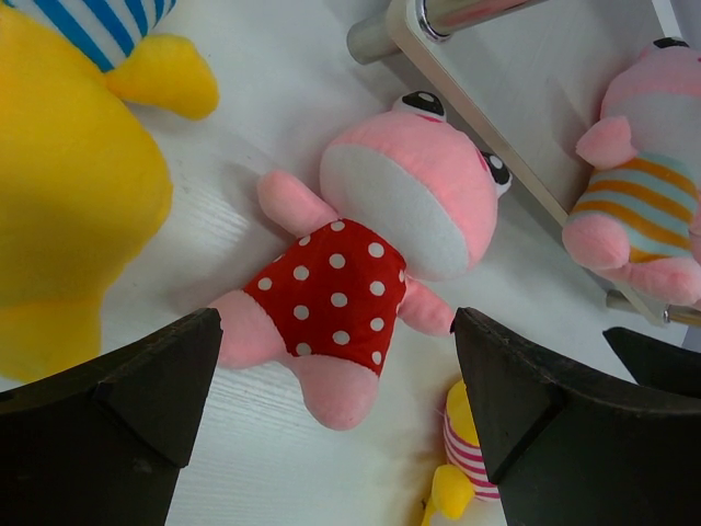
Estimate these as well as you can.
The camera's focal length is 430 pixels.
Operator: Measured against the red dotted shirt located at (332, 293), does the blue-striped shirt located at (105, 27) sit left or right in the frame?
Robot: left
Operator: Destination is the blue-striped shirt located at (105, 27). Moving the red dotted shirt located at (332, 293) there: closer to the camera or farther from the camera?
Robot: closer
Operator: To be placed on the blue-striped shirt located at (105, 27), does the red dotted shirt located at (332, 293) have to go down or up in the frame?
Robot: up
